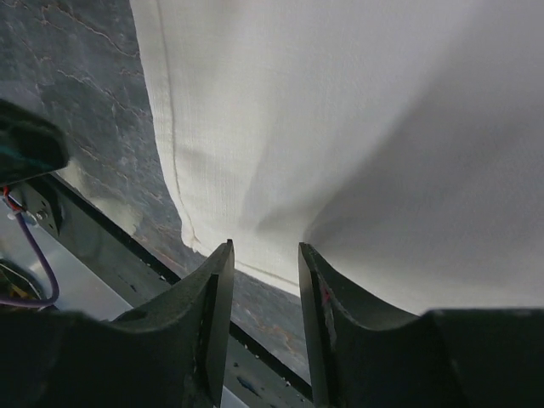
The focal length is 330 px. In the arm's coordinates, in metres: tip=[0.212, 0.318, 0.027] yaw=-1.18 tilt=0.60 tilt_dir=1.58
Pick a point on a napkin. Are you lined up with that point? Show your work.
Napkin: pixel (340, 127)
Going straight down, the gripper lands at: (283, 232)
Error right in the picture: about 0.021 m
Error up in the picture: about 0.059 m
Picture right, in the arm's axes = (cos(yaw), sin(yaw)) = (cos(-1.18), sin(-1.18)) = (0.381, -0.925)
Picture up, in the arm's axes = (-sin(yaw), cos(yaw)) = (0.925, 0.381)
Move = error right * picture right + error up * picture up = 0.021 * (0.381, -0.925) + 0.059 * (0.925, 0.381) = (0.063, 0.003) m
Target = tip + move = (0.212, 0.318) + (0.063, 0.003) = (0.275, 0.321) m
Distance to move = sqrt(0.063^2 + 0.003^2) = 0.063 m
Lined up (within 0.02 m)? 0.063 >= 0.02, so no
